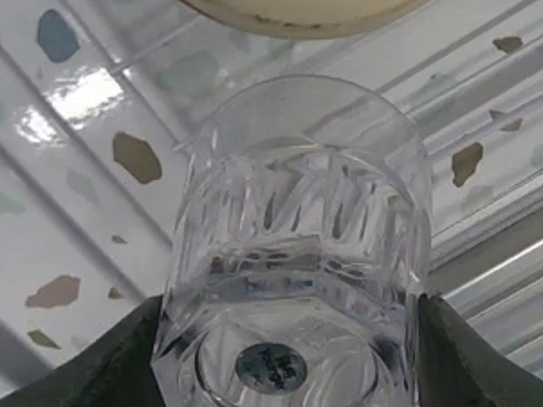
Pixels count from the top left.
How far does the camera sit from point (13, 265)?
approx. 251 mm
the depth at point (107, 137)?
approx. 230 mm
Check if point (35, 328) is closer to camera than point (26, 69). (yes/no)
no
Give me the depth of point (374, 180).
approx. 145 mm
